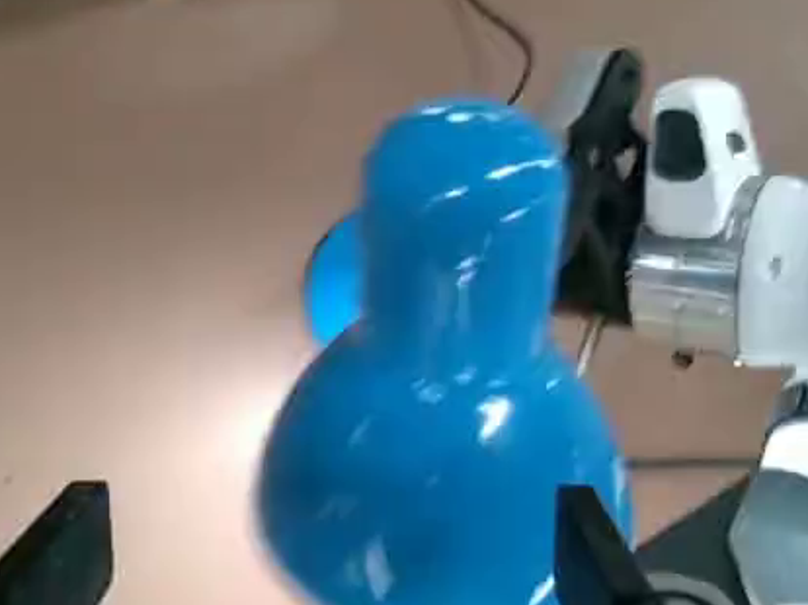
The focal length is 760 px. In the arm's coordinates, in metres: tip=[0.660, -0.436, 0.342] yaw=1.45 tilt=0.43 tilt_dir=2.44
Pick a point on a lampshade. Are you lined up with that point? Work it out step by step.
Lampshade: at (434, 432)
Going straight down, the gripper lands at: (312, 482)
Offset right in the image ≈ 0.028 m
Offset up in the image ≈ 0.012 m
Image right, in the arm's axes = (cos(yaw), sin(yaw)) = (cos(1.45), sin(1.45)) = (0.121, 0.993)
Image up, in the arm's axes = (-sin(yaw), cos(yaw)) = (-0.993, 0.121)
Move = offset right × image right + offset up × image up = 0.028 × (0.121, 0.993) + 0.012 × (-0.993, 0.121) = (-0.009, 0.029) m
Goal = tip + move = (0.660, -0.436) + (-0.009, 0.029) = (0.651, -0.407) m
Distance to move = √((-0.009)² + 0.029²) = 0.030 m
Lined up (within 0.02 m)? 0.030 ≥ 0.02, so no
